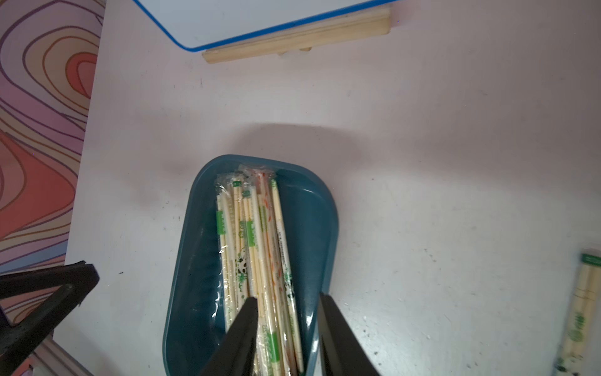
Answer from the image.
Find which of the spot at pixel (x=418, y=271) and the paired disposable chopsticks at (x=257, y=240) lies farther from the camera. The paired disposable chopsticks at (x=257, y=240).
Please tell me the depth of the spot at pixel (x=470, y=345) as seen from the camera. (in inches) 7.3 in.
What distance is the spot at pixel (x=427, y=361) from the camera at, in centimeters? 19.5 cm.
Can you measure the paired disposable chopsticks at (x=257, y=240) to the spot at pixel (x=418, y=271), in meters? 0.168 m.
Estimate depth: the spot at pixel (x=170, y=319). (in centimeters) 23.8 cm.
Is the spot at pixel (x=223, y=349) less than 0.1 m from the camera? Yes.
